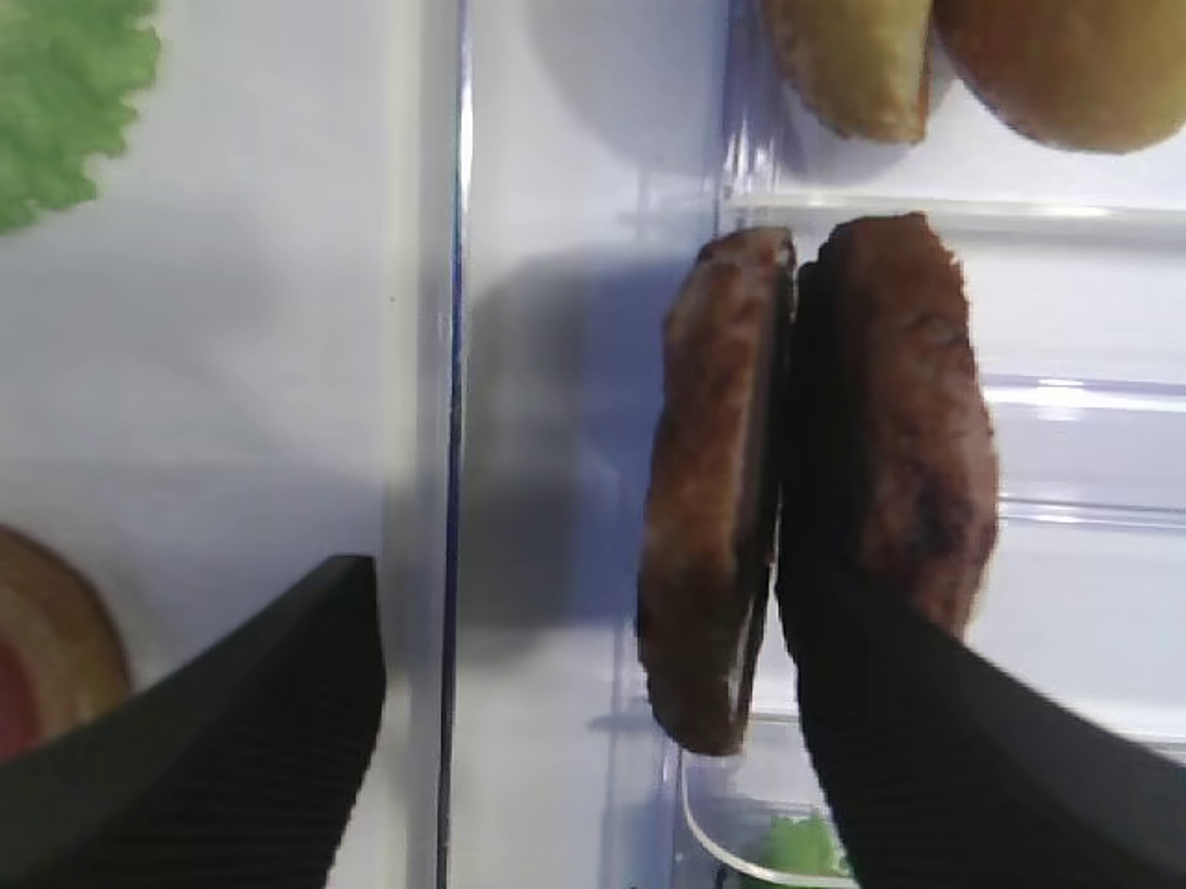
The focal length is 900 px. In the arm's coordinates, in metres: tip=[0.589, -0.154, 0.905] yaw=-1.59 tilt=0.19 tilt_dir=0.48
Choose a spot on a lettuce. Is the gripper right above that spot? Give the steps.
Lettuce: pixel (76, 56)
Going straight down, the gripper lands at: (629, 444)
Offset right in the image ≈ -0.120 m
Offset up in the image ≈ 0.085 m
Image right, in the arm's axes = (cos(yaw), sin(yaw)) = (cos(-1.59), sin(-1.59)) = (-0.019, -1.000)
Image up, in the arm's axes = (-sin(yaw), cos(yaw)) = (1.000, -0.019)
Move = offset right · image right + offset up · image up = -0.120 · (-0.019, -1.000) + 0.085 · (1.000, -0.019) = (0.087, 0.118) m
Goal = tip + move = (0.589, -0.154) + (0.087, 0.118) = (0.676, -0.036) m
Distance to move = √(0.087² + 0.118²) = 0.147 m
Lined up (within 0.02 m)? 0.147 ≥ 0.02, so no
